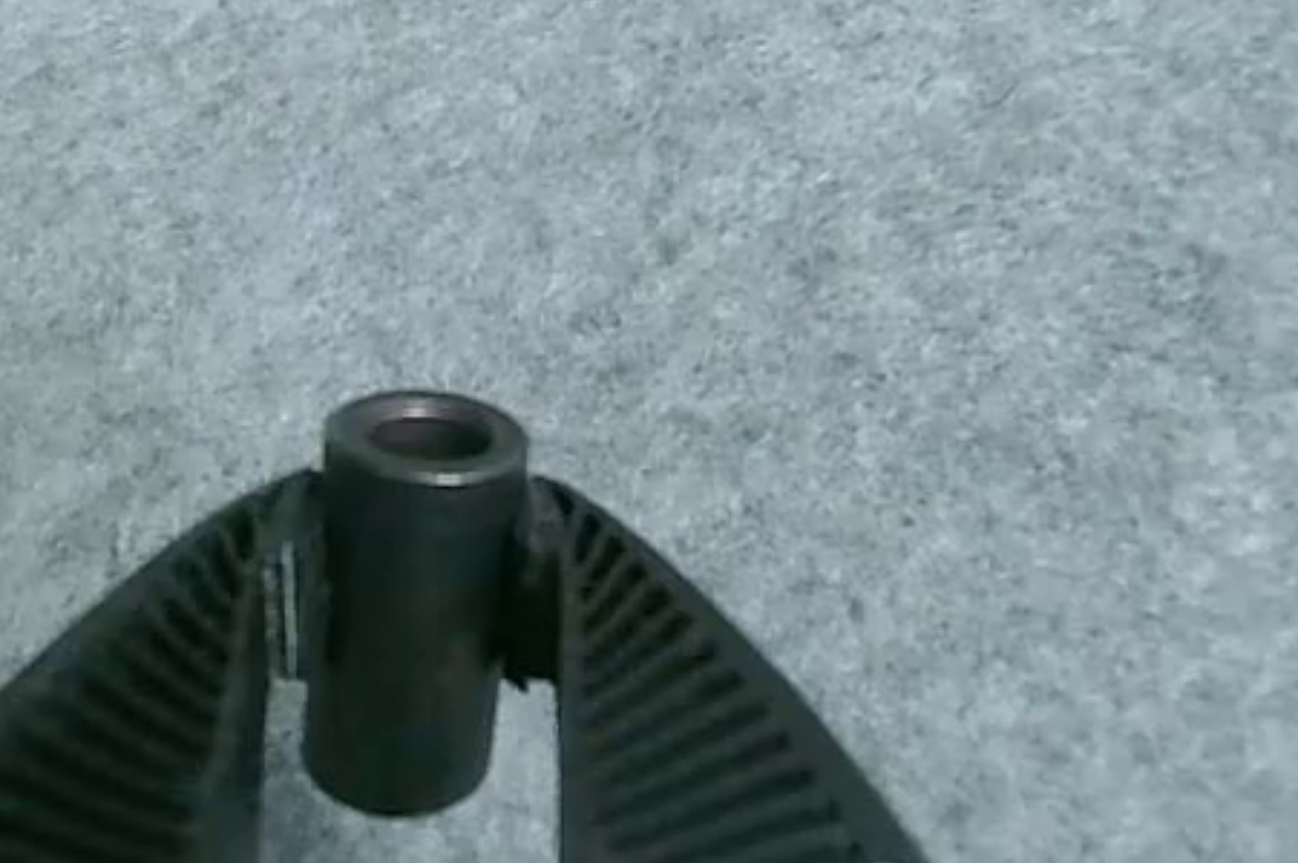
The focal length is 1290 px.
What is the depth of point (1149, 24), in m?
0.245
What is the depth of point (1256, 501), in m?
0.185
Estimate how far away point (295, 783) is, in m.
0.188
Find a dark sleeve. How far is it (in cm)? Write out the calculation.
Pixel: (413, 637)
Edge pixels: (378, 812), (440, 396)
Size in the image = √((440 - 378)² + (812 - 396)²) = 421 px
True size ≈ 4.2 cm
Distance from the camera = focal length × true size / size in the image = 1290 × 4.2 / 421 = 12.9 cm
